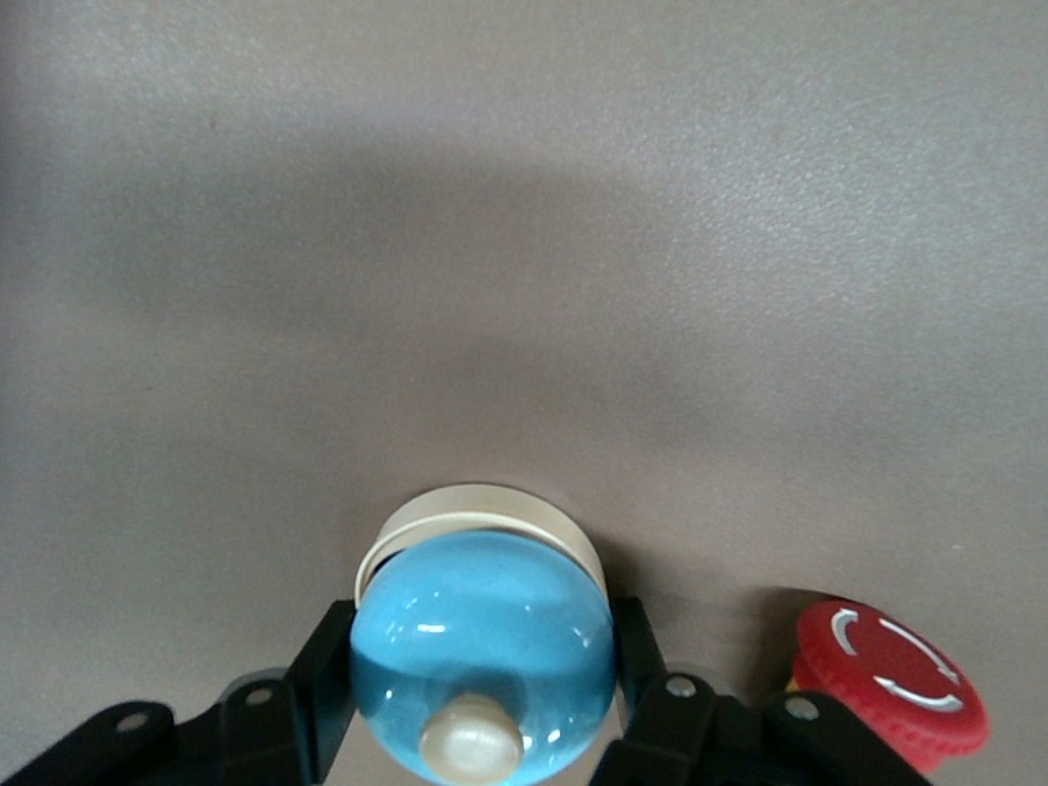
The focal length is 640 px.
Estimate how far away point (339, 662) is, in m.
0.133
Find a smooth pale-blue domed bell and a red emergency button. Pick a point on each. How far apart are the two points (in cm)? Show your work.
Smooth pale-blue domed bell: pixel (482, 642), depth ~ 12.0 cm
Red emergency button: pixel (863, 659), depth ~ 13.3 cm
Offset across the image ~ 8.0 cm
Depth offset = 13.3 - 12.0 = 1.3 cm
Distance = sqrt(offset across the image**2 + depth offset**2) = sqrt(8.0**2 + 1.3**2) = 8.1 cm
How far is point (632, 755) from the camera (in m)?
0.089
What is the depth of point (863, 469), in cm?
14.4
